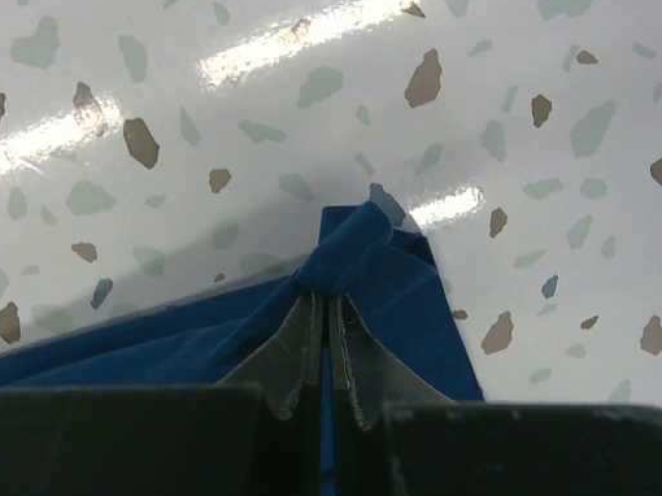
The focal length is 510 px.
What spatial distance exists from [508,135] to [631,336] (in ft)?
0.38

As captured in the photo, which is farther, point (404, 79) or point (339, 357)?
point (404, 79)

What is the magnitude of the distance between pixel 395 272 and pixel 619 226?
102mm

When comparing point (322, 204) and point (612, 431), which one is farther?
point (322, 204)

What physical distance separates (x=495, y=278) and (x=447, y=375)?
0.05 meters

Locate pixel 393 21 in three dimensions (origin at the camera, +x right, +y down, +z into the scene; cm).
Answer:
(2.4, -8.6, 19.3)

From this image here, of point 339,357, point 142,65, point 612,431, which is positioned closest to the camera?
point 612,431

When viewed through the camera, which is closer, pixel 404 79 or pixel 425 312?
pixel 404 79

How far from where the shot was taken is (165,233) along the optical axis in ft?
0.71

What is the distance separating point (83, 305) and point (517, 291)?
0.19m

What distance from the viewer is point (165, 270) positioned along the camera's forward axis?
0.726 feet

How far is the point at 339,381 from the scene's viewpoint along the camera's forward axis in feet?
0.28

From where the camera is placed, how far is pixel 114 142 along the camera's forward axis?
20.4cm

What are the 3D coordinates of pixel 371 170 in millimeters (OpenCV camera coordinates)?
(17, -32, 211)

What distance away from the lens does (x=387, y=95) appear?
0.20 m

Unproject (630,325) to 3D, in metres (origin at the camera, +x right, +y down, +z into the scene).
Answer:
(0.140, 0.036, 0.237)

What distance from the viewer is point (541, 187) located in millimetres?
215

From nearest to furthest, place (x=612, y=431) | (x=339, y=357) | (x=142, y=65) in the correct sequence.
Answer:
(x=612, y=431)
(x=339, y=357)
(x=142, y=65)

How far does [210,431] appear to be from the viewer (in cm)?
3.3

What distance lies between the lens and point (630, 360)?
0.798ft

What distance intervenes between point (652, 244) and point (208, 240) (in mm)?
195

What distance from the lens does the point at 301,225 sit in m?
0.22

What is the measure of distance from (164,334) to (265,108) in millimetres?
107
